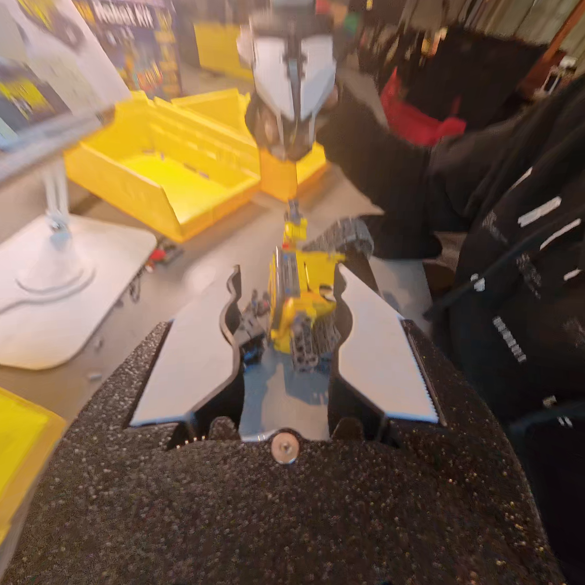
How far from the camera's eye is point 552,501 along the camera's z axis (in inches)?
7.78

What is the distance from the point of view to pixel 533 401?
0.710 feet

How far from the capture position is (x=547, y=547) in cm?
20.1

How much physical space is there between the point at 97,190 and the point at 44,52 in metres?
0.225

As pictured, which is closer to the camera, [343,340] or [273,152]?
[343,340]

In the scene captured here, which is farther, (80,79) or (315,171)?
(315,171)

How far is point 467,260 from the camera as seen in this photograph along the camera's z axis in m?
0.312

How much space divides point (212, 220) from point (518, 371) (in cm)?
42.8

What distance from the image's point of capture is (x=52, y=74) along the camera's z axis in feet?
0.699

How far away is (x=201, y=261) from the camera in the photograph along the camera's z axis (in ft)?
1.217

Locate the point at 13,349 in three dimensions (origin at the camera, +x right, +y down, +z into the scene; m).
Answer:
(-0.280, 0.057, 0.246)

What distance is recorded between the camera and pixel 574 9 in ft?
13.126

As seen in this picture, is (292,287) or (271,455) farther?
(292,287)

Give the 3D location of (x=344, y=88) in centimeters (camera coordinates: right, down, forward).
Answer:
(5.8, -22.8, 27.4)

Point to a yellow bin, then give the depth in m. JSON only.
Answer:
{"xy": [164, 177], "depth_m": 0.488}

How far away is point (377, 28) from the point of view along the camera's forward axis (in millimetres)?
3734

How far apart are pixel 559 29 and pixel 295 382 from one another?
24.558 ft

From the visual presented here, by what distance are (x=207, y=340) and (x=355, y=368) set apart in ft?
0.163
